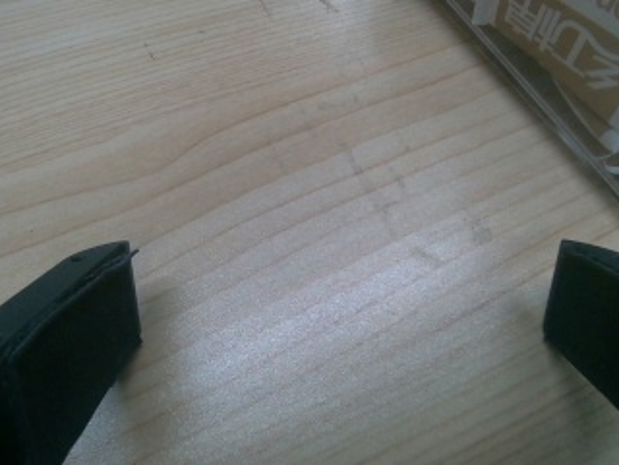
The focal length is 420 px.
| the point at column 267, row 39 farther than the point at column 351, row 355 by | 3.9 cm |
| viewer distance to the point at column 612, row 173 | 12.3 cm |
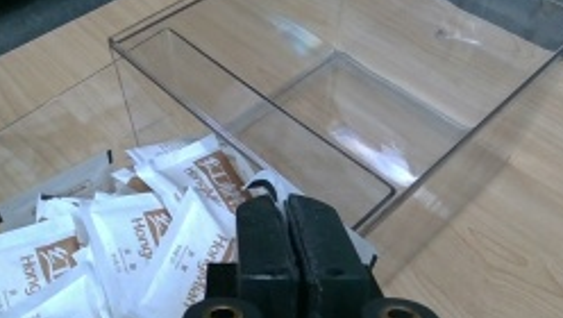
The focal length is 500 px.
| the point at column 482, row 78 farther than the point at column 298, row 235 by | 23.8 cm |
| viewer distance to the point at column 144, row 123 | 27.2 cm |
